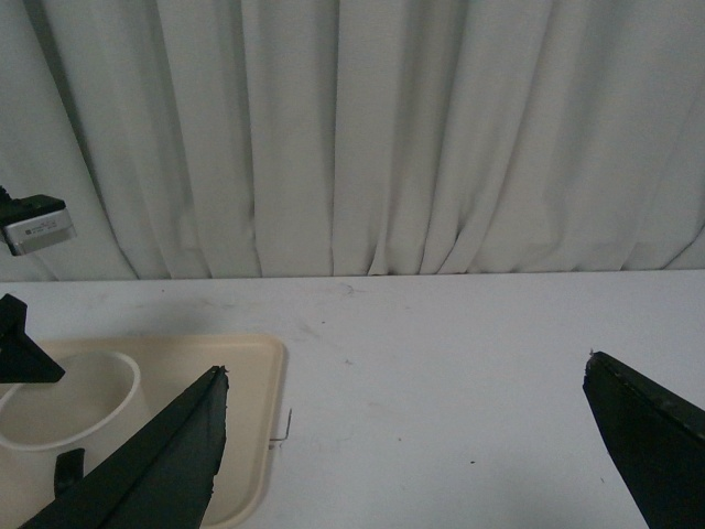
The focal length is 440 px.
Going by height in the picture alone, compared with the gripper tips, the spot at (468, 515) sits lower.
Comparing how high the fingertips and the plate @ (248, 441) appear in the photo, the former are higher.
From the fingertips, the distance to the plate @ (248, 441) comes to 33.2 cm.
